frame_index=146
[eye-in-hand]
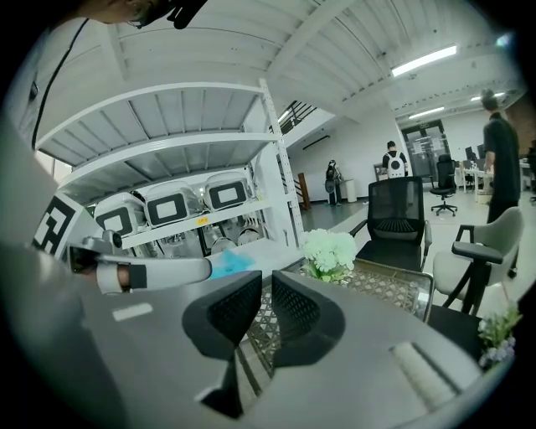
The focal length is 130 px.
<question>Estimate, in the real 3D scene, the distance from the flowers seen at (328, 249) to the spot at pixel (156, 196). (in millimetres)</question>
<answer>862 millimetres</answer>
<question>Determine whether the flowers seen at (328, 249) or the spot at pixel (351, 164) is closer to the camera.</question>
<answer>the flowers seen at (328, 249)</answer>
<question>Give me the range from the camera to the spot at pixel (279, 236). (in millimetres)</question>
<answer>1284 millimetres</answer>
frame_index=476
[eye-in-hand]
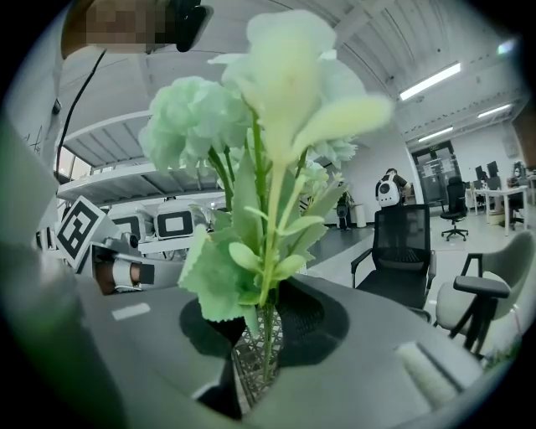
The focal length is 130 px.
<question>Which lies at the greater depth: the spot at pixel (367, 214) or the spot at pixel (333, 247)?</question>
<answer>the spot at pixel (367, 214)</answer>
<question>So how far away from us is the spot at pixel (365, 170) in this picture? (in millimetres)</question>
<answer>3276 millimetres</answer>
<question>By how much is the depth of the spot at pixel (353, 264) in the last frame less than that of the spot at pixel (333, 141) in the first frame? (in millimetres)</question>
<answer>2933 millimetres</answer>
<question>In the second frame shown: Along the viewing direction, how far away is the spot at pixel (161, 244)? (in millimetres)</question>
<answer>512 millimetres</answer>
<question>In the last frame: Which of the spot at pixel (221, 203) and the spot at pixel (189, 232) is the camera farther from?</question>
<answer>the spot at pixel (221, 203)</answer>
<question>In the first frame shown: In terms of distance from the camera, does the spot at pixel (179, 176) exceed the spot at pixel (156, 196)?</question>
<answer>yep</answer>
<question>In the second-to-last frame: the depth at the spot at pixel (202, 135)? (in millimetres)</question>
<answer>579 millimetres</answer>
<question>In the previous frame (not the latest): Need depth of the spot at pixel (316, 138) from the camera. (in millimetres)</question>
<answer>4041 millimetres</answer>
